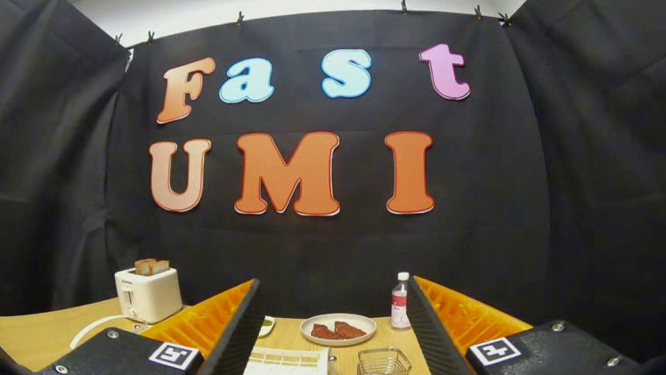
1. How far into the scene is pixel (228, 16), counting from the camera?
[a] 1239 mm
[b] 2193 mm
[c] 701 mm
a
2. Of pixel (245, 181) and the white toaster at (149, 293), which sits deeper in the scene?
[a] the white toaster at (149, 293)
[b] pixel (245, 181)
b
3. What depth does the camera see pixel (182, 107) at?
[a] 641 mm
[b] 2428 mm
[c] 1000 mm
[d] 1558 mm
c
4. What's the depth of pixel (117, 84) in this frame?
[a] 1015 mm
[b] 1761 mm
a
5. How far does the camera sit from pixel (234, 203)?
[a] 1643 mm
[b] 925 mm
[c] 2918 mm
b
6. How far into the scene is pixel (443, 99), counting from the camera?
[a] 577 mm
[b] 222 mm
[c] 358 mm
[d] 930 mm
d
